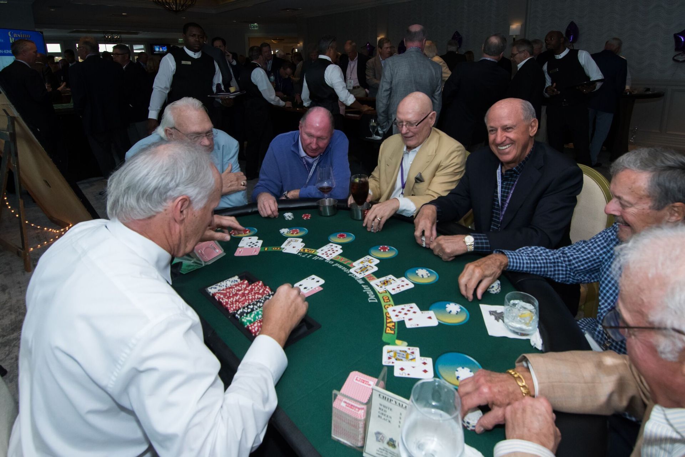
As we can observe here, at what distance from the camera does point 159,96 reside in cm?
470

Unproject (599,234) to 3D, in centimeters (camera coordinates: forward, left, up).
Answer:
(170, -106, -3)

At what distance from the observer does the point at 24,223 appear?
3488mm

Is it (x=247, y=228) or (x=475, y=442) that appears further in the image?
(x=247, y=228)

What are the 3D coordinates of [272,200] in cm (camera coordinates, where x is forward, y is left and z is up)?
(223, 38, 15)

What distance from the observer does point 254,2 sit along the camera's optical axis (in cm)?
1112

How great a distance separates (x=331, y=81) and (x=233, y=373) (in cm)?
465

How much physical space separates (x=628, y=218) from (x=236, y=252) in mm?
1546

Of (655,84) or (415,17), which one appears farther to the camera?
(415,17)

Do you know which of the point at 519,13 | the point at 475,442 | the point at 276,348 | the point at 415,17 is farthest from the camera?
the point at 415,17

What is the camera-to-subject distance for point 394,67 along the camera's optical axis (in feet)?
14.6

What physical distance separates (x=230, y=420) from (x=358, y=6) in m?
12.9

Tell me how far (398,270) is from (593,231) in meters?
1.26

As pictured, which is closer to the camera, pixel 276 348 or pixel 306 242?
pixel 276 348

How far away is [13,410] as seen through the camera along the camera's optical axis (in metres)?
1.15

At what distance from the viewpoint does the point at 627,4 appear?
22.9 feet

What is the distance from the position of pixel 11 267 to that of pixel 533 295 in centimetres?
411

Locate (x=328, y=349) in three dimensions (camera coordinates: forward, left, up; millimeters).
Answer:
(1202, 41, -355)

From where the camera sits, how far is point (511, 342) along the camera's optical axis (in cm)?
121

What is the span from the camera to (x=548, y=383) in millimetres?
1024

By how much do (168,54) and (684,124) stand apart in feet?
26.0

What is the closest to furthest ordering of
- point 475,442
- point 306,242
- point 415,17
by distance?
1. point 475,442
2. point 306,242
3. point 415,17

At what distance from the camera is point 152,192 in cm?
106
